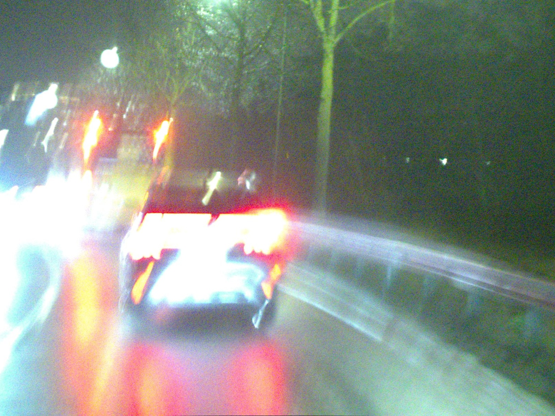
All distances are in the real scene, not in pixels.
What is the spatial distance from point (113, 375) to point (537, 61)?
36.3 metres

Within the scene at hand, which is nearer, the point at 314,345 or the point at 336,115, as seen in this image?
the point at 314,345

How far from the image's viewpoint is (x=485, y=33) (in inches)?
1494

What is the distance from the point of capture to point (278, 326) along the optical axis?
1269cm

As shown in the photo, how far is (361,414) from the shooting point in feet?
26.0

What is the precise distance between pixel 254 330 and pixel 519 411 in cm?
479

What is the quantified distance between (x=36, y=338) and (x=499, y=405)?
5.28m

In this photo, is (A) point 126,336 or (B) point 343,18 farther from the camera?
(B) point 343,18

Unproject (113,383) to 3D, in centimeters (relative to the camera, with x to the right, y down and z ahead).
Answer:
(-126, 135, 918)

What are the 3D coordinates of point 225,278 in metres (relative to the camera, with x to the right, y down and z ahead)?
(-0.54, 0.73, 12.38)

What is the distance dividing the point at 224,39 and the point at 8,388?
92.3 ft

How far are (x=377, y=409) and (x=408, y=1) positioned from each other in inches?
698

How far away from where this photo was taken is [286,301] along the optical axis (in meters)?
12.5

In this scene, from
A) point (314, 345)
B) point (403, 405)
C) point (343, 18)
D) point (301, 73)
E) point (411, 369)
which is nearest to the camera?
point (403, 405)

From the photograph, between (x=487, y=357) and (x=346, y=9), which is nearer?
(x=487, y=357)

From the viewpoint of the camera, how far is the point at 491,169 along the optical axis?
38.6 m

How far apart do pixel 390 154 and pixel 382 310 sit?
2926 centimetres

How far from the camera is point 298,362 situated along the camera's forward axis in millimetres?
10167

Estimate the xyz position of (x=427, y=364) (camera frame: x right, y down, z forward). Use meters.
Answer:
(1.28, 1.33, 10.20)

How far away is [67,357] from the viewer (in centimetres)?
1064

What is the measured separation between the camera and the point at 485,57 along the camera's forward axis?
124ft

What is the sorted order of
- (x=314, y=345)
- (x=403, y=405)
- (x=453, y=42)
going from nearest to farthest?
(x=403, y=405), (x=314, y=345), (x=453, y=42)

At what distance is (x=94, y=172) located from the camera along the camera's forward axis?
32.1 meters
